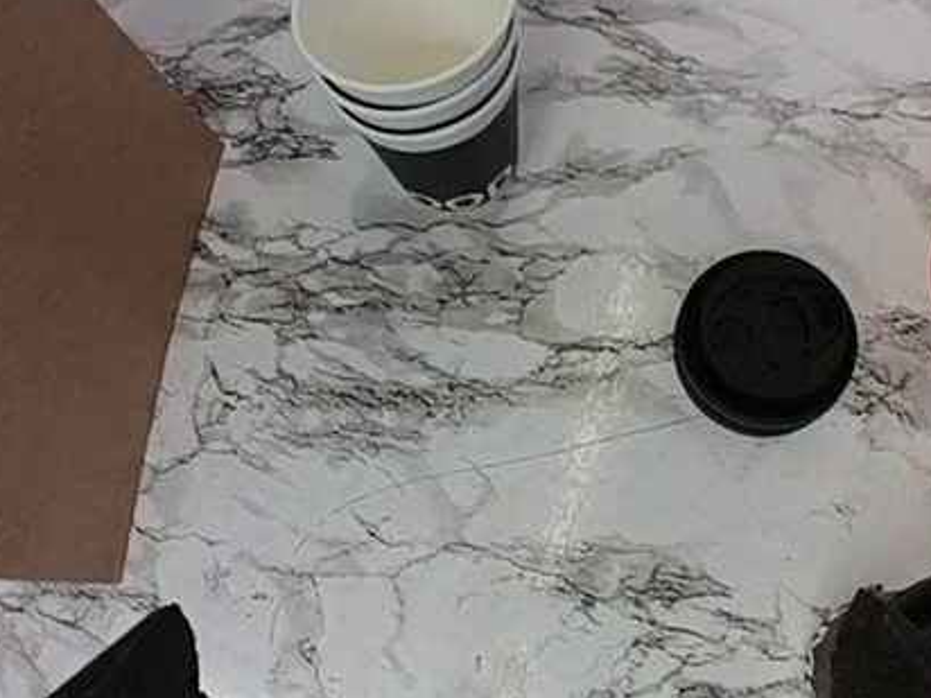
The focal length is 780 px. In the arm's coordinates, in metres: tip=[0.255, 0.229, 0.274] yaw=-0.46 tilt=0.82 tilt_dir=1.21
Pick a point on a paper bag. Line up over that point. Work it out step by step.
Paper bag: pixel (7, 170)
Spot straight below the gripper: (570, 580)
Error right in the image ≈ -0.211 m
Error up in the image ≈ 0.147 m
Image right, in the arm's axes = (cos(yaw), sin(yaw)) = (cos(-0.46), sin(-0.46)) = (0.896, -0.444)
Image up, in the arm's axes = (-sin(yaw), cos(yaw)) = (0.444, 0.896)
Move = error right · image right + error up · image up = -0.211 · (0.896, -0.444) + 0.147 · (0.444, 0.896) = (-0.124, 0.225) m
New position = tip + move = (0.255, 0.229) + (-0.124, 0.225) = (0.131, 0.454) m
Distance to move = √((-0.124)² + 0.225²) = 0.257 m
Already lined up (within 0.02 m)? 0.257 ≥ 0.02, so no
